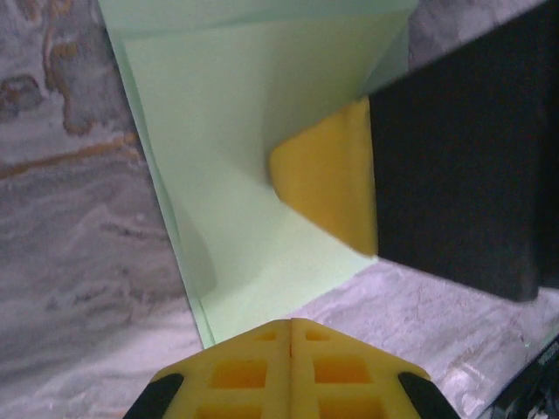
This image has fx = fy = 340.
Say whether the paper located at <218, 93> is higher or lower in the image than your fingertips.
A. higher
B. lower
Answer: A. higher
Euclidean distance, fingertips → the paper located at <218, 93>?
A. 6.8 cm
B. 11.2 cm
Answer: A. 6.8 cm
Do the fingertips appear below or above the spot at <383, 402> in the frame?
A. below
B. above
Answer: B. above
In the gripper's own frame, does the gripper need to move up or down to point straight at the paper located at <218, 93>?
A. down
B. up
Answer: B. up
